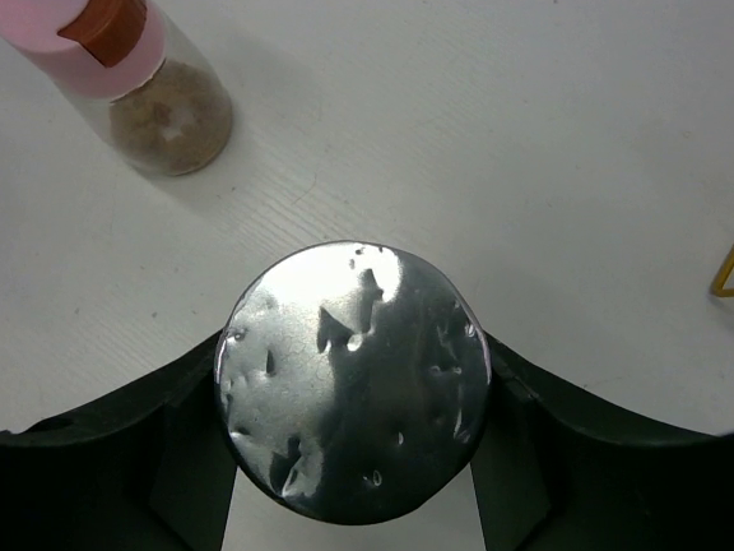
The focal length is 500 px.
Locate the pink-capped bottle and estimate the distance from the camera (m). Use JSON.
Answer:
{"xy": [116, 65], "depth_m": 0.163}

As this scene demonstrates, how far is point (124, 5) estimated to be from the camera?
0.499 ft

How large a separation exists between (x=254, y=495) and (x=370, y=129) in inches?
7.42

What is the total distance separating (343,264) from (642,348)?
0.204m

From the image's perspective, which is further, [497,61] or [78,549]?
[497,61]

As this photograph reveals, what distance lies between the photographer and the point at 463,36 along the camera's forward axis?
26.2cm

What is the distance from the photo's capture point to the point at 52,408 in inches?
9.40

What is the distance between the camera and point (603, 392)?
24.6cm

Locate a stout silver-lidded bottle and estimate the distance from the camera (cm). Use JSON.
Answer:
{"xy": [353, 380], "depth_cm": 9.9}

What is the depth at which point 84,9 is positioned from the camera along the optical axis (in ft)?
0.491

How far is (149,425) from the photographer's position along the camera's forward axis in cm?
7.9

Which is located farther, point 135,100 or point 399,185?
point 399,185

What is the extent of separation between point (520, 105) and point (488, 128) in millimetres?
21

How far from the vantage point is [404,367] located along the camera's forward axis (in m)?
0.100

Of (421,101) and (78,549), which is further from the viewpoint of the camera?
(421,101)

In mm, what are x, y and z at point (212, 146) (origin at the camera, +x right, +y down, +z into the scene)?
(-76, -63, 242)

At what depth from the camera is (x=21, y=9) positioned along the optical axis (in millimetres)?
149

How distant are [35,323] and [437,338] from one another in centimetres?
22.9

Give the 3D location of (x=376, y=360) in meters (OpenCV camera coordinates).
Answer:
(0.002, 0.017, 0.100)
